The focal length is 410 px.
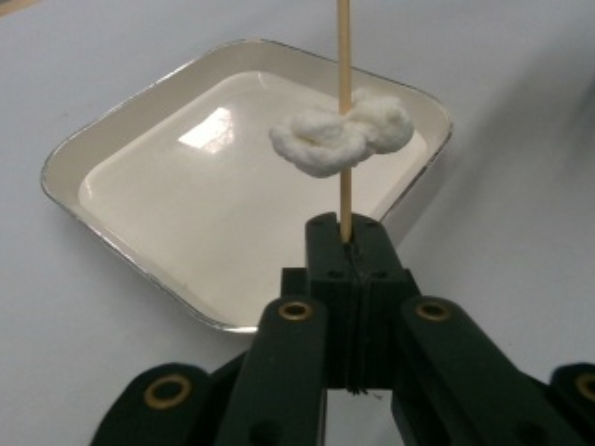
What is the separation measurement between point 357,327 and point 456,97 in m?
0.188

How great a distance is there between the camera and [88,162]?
0.660 ft

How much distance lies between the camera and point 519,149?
19.6cm

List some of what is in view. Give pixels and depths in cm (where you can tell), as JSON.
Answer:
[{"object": "white tray", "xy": [136, 131], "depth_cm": 21.7}, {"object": "wooden skewer", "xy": [344, 56]}]

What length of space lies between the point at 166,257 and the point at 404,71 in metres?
0.178

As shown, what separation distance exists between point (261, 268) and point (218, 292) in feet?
0.063

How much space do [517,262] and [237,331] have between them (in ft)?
0.363

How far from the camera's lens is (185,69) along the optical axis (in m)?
0.229

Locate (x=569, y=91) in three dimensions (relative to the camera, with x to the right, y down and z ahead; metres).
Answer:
(0.151, -0.073, 0.221)

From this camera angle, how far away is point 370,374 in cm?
8.0

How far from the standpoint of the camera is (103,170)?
0.205 m

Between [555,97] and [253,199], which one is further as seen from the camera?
[555,97]

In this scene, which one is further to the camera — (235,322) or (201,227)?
(201,227)

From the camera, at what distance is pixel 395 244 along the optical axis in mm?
166

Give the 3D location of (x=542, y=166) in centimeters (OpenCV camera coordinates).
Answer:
(11.5, -2.7, 18.8)

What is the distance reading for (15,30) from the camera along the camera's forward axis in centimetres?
31.8

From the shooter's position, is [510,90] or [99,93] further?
[99,93]

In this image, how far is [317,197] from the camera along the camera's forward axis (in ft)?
0.599
